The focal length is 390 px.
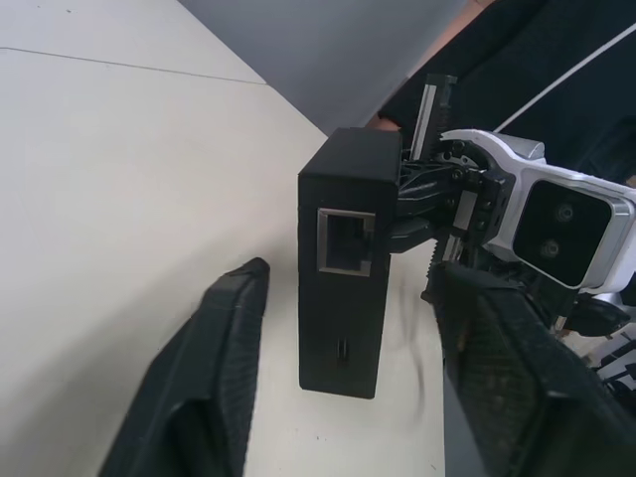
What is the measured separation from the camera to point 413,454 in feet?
0.736

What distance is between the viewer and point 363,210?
0.324 ft

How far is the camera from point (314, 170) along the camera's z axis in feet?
0.326

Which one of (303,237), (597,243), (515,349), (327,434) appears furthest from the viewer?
(327,434)

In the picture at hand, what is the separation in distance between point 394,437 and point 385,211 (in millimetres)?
176

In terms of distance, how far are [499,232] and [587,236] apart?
0.113ft

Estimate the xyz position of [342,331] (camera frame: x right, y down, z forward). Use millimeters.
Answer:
(7, 26, 114)

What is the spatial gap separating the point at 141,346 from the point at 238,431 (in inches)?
4.58

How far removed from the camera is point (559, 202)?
0.150 metres

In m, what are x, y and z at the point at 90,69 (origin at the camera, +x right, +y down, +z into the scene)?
(-0.178, -0.135, 0.304)

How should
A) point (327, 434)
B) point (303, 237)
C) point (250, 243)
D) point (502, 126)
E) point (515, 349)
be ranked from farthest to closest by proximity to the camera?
point (502, 126) → point (250, 243) → point (327, 434) → point (303, 237) → point (515, 349)

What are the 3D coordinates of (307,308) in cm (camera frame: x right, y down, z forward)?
(-0.3, 1.9, 11.1)

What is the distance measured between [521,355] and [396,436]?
18.9cm

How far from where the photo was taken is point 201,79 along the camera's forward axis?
1.480 feet

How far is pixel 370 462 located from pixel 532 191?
0.150 m

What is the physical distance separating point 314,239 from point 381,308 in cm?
2.7

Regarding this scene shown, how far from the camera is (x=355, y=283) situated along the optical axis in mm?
106

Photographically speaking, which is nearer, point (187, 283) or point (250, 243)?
point (187, 283)

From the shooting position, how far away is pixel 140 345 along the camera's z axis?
16.7cm

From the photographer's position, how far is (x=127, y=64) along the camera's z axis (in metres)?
0.353

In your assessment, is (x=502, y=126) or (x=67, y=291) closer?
(x=67, y=291)

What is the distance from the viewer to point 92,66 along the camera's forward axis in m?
0.309

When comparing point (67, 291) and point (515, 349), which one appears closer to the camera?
point (515, 349)
